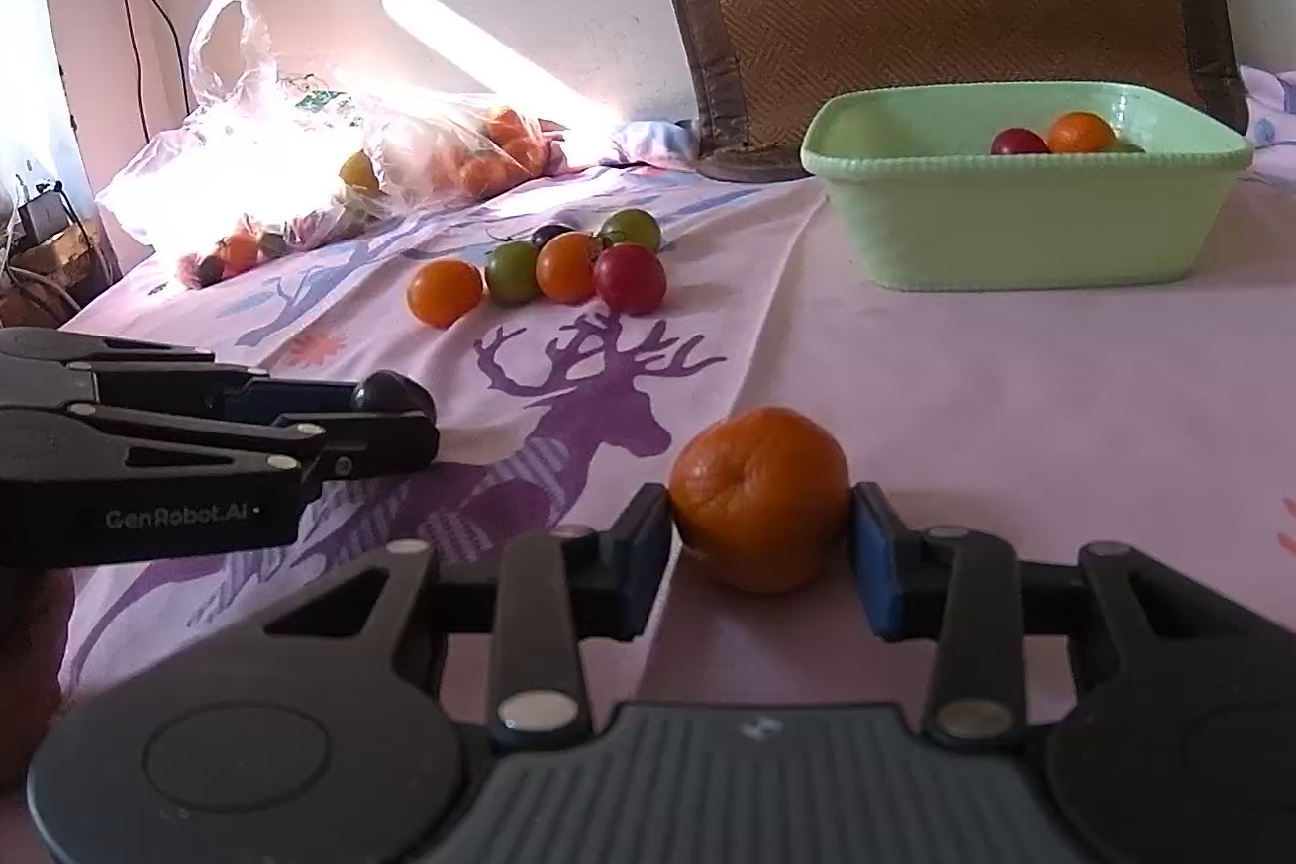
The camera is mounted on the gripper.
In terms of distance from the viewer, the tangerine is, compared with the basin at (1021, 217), closer.
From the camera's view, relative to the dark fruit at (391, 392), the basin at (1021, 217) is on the right.
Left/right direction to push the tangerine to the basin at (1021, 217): right.
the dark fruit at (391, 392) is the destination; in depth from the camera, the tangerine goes farther
